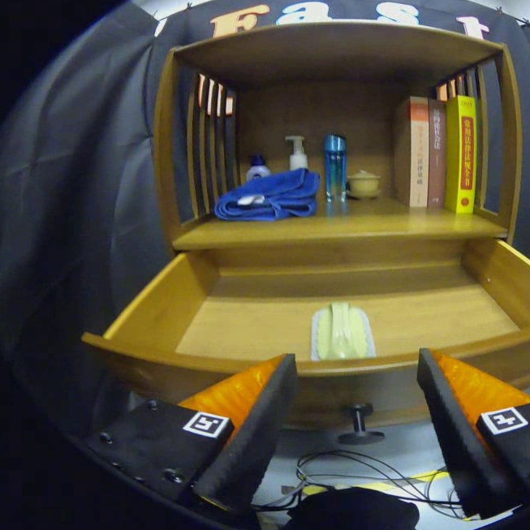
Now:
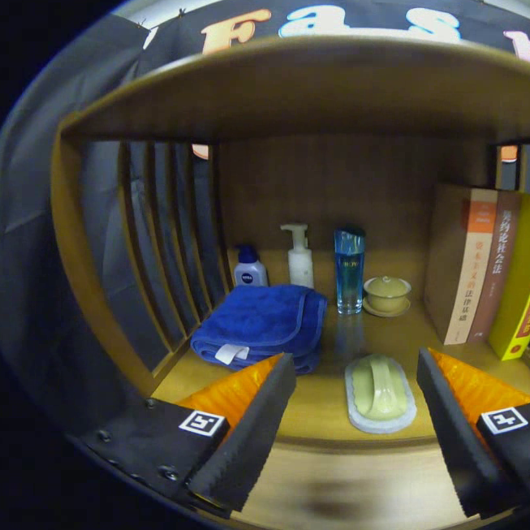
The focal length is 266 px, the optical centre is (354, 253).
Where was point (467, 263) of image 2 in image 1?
[414, 140]
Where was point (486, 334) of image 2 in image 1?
[441, 200]
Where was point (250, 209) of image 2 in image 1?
[261, 132]
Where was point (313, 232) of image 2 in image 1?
[308, 143]
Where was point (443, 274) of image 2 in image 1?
[402, 161]
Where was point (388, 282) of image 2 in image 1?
[364, 173]
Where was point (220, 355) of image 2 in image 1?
[241, 201]
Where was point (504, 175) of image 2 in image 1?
hidden
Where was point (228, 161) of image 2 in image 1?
[246, 102]
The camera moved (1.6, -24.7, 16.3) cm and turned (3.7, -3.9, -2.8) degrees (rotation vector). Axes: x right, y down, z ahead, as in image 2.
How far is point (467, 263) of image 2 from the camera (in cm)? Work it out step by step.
In image 1: (414, 140)
Lens distortion: too large to triangulate
Estimated depth ≈ 34.8 cm
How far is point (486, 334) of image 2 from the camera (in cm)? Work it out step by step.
In image 1: (441, 200)
Lens distortion: too large to triangulate
Estimated depth ≈ 39.0 cm
